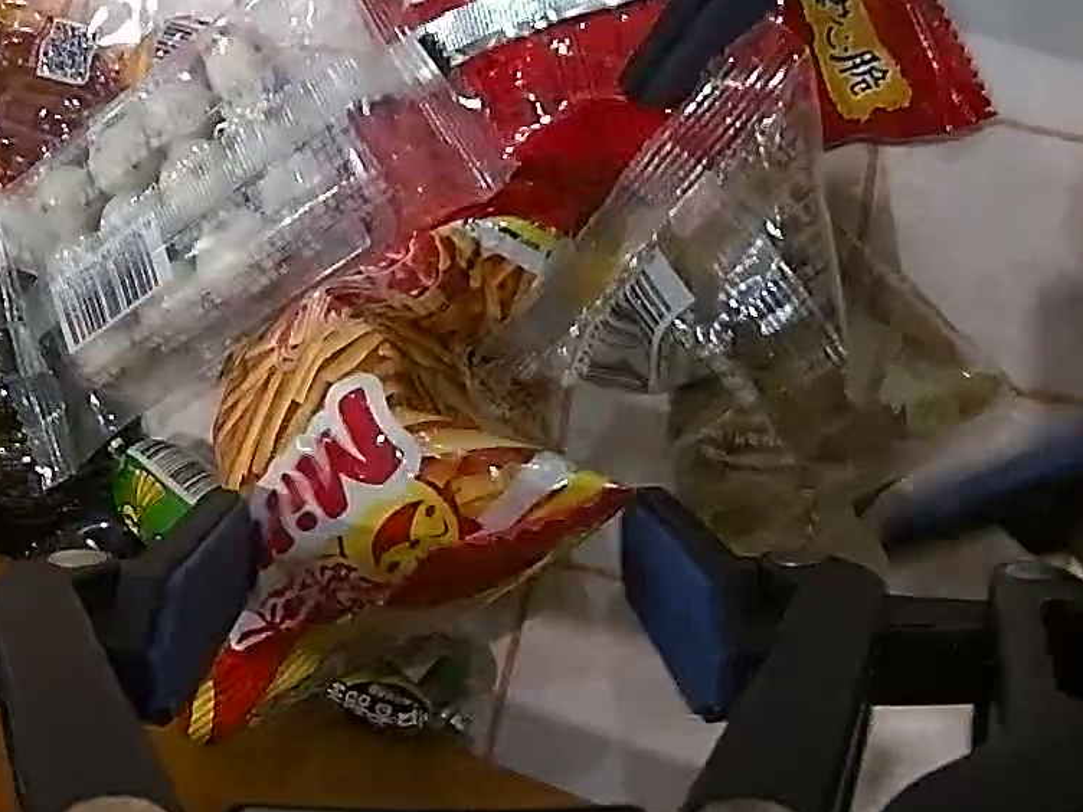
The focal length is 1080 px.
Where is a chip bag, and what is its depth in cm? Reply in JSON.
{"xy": [353, 436], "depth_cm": 15.3}
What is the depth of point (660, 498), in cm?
13.7
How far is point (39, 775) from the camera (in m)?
0.07
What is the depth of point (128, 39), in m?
0.24
